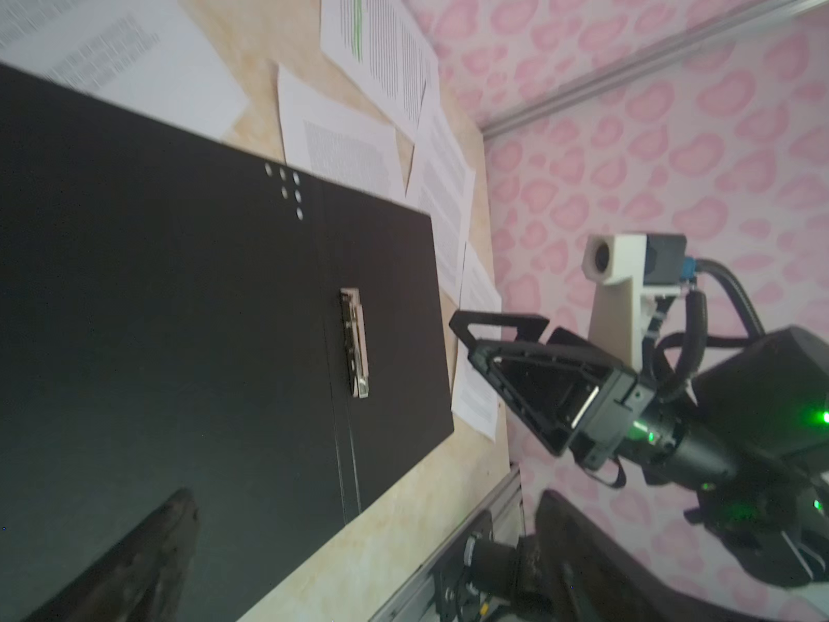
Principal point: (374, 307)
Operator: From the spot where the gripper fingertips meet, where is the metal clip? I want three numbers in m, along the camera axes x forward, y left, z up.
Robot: (0.251, 0.009, 0.039)
